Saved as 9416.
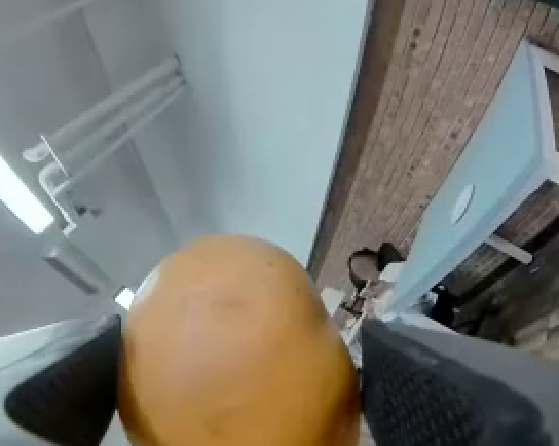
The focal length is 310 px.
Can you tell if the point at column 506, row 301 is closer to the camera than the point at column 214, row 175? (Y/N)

Y

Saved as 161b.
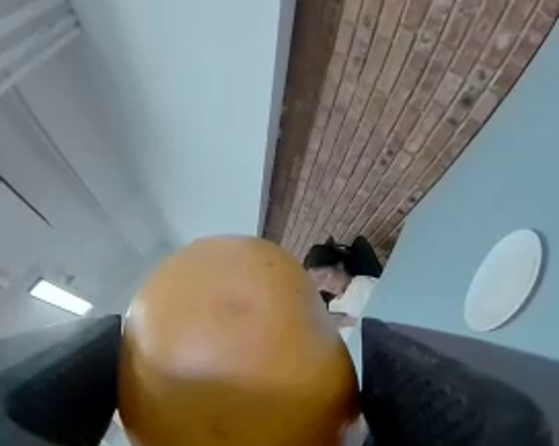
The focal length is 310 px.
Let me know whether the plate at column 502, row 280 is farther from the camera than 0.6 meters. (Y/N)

N

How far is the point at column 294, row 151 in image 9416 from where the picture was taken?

approx. 2.16 meters

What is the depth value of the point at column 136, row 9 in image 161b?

approx. 1.03 meters

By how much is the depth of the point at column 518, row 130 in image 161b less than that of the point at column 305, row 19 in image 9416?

0.76 meters

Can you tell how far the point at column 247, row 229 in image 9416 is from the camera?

approx. 3.61 meters

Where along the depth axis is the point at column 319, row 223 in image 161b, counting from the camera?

approx. 1.85 meters

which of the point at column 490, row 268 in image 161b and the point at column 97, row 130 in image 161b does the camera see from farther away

the point at column 97, row 130 in image 161b

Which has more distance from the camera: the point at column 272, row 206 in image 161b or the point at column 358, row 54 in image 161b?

the point at column 272, row 206 in image 161b

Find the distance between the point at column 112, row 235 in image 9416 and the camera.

approx. 3.05 meters

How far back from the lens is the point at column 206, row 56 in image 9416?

approx. 1.89 meters

